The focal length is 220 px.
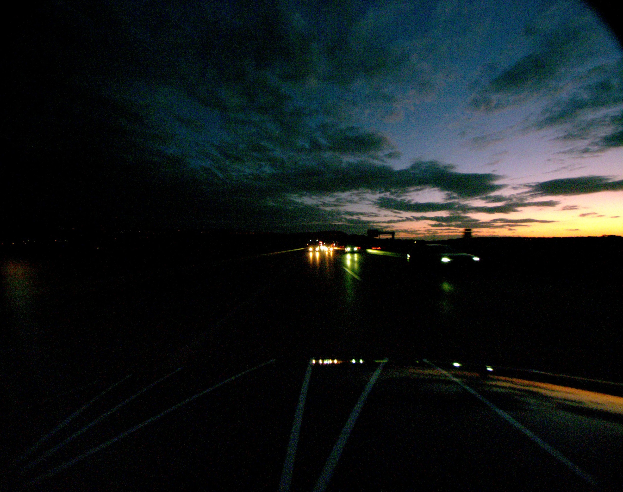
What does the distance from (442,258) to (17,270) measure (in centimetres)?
3703

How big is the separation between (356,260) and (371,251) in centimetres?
1677

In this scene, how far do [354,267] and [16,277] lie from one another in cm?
2942

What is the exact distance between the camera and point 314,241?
65.5m

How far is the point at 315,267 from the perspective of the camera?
55.3 feet

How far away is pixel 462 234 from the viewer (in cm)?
4429

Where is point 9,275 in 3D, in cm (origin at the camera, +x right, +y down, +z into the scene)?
(-2685, 238, 1935)

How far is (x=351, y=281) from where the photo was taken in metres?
9.99

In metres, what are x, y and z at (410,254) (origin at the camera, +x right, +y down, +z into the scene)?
(6.59, 0.43, 14.80)

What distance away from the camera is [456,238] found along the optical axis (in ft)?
147

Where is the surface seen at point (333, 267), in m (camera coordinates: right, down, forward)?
(1.57, 1.42, 16.54)

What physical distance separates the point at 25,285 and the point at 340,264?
78.0 feet

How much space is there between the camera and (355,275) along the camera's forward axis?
463 inches

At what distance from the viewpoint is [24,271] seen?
20638 millimetres

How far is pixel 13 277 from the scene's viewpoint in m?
19.3

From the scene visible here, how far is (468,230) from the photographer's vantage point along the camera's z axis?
4390cm

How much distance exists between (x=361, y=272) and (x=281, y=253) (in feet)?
94.1
